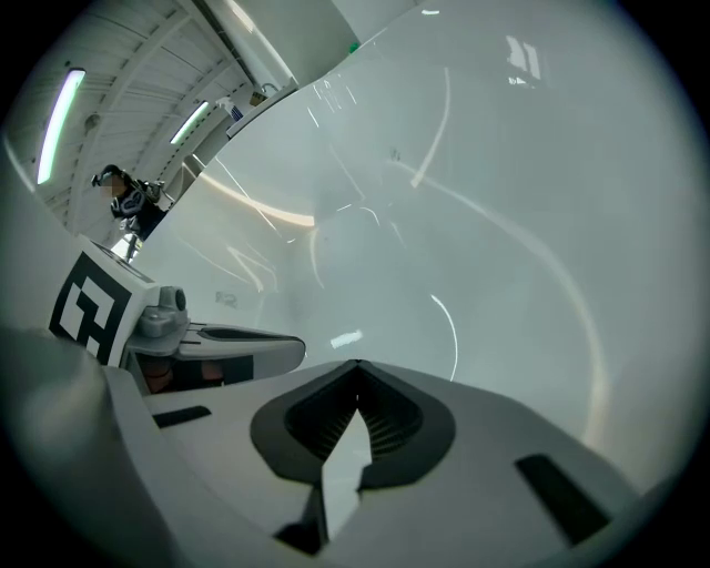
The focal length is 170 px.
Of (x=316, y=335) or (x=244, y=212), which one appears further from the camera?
(x=244, y=212)

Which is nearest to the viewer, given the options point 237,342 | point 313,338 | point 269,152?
point 237,342

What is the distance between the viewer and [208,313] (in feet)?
0.946

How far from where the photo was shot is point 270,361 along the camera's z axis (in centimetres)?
11.4

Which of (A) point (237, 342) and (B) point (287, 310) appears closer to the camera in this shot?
(A) point (237, 342)

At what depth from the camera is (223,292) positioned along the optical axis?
348mm

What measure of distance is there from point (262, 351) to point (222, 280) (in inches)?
14.99

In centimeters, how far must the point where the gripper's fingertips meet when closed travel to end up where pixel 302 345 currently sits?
5.5

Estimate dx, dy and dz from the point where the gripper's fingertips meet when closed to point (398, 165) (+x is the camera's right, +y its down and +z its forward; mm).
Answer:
(84, -270, 165)

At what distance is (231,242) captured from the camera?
0.458m

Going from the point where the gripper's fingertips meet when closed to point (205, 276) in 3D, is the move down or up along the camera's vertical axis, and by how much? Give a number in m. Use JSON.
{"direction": "up", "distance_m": 0.066}

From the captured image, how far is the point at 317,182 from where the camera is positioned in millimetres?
580

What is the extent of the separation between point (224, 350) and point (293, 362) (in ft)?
0.194

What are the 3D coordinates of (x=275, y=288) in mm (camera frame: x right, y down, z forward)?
(-255, 22, 492)

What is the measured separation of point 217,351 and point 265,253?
0.537m

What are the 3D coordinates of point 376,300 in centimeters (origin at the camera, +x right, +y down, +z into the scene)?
(4.1, 3.8, 35.4)

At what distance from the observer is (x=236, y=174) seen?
20.56 inches

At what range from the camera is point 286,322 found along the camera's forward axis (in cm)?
43.5

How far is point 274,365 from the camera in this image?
4.62 inches

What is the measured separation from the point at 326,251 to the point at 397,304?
1.018 feet

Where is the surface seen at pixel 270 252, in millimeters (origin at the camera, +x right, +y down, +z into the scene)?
(-317, -108, 564)

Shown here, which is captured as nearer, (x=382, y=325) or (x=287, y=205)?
(x=382, y=325)

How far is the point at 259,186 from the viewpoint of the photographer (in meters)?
0.574

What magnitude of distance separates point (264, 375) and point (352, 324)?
265 millimetres

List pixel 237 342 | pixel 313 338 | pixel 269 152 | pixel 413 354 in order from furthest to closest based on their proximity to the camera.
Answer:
pixel 269 152
pixel 313 338
pixel 413 354
pixel 237 342

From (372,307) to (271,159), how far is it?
2.284 feet

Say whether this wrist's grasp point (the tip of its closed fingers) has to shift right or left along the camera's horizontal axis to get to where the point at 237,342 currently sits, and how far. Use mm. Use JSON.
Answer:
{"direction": "left", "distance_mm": 81}
